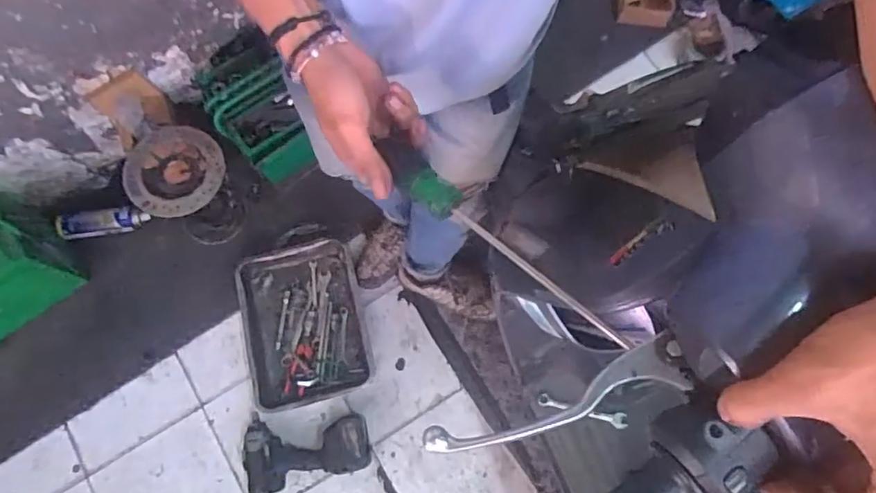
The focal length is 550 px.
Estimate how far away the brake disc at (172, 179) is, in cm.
124.4
